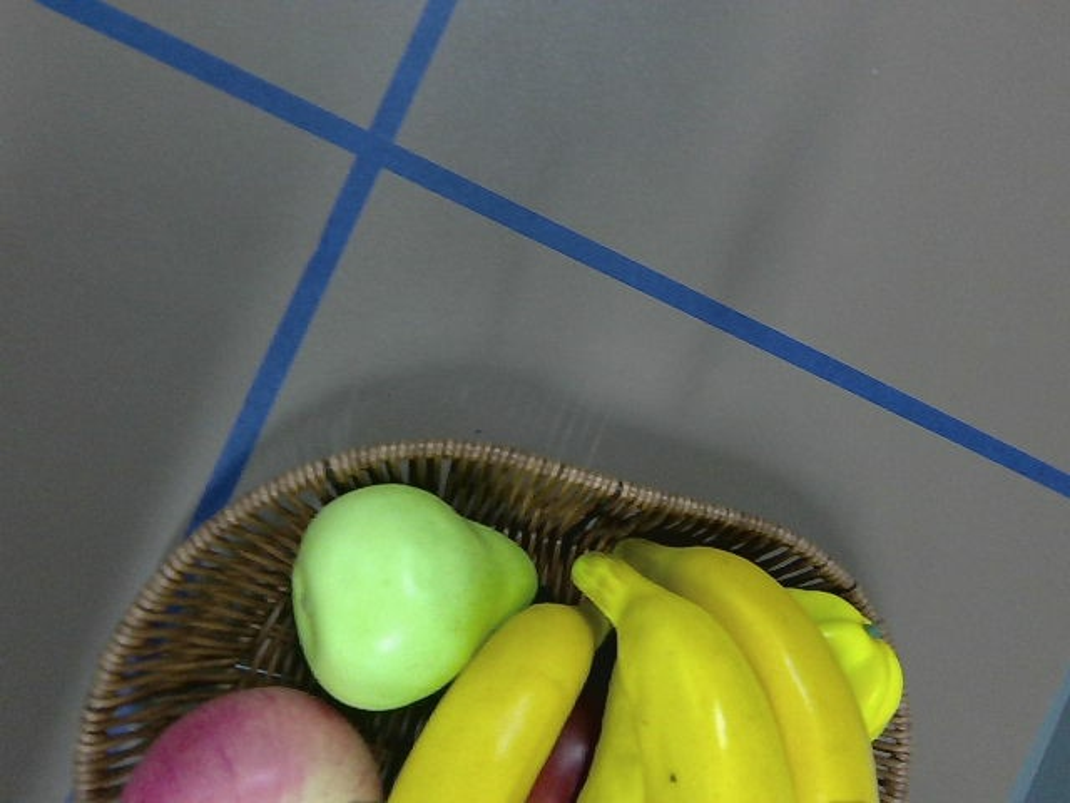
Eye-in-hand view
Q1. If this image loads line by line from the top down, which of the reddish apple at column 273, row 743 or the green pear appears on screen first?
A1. the green pear

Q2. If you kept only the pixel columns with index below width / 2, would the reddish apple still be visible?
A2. yes

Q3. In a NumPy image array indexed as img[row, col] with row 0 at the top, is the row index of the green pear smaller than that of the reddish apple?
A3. yes

